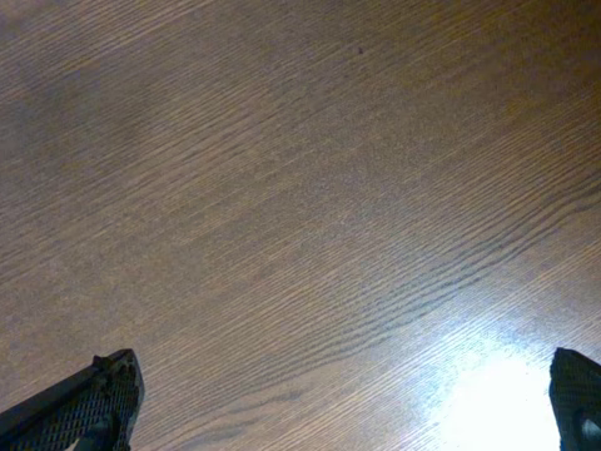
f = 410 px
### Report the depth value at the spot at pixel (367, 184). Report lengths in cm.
29.7

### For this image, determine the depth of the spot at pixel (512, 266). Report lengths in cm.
29.8

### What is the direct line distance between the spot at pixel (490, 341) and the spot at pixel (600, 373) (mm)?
251

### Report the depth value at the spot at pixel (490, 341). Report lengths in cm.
29.8

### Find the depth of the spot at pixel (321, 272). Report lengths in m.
0.296

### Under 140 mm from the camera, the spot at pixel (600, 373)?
Yes

